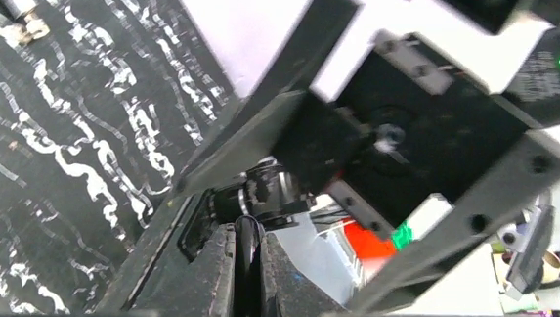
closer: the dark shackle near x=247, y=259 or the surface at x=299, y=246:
the dark shackle near x=247, y=259
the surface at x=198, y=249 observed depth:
546 mm
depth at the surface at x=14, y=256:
340 mm
